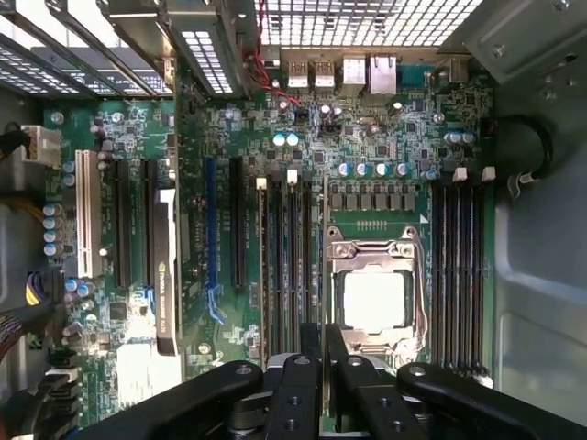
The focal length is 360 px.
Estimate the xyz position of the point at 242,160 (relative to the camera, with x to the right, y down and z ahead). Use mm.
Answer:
(-35, -44, 254)

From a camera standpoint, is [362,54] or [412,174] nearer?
[362,54]

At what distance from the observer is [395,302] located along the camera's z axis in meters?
0.256

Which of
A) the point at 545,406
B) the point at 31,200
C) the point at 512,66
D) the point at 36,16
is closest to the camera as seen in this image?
the point at 36,16

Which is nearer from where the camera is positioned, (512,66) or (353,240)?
(512,66)

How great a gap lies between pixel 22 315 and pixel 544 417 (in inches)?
9.01

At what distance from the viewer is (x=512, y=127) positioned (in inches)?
9.44

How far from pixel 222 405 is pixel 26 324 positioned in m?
0.158

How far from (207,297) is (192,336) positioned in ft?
0.107

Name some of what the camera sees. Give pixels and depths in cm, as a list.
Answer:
- CPU socket (374, 299): 25.5 cm

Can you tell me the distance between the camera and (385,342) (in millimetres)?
259

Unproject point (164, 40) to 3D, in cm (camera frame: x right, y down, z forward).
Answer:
(-6.0, -8.6, 16.8)

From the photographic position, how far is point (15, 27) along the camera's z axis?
158 mm

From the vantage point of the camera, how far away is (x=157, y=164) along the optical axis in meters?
0.255

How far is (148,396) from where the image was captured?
0.832ft

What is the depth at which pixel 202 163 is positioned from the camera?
23.2cm

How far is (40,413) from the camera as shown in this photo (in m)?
0.226

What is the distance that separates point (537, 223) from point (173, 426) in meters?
0.236
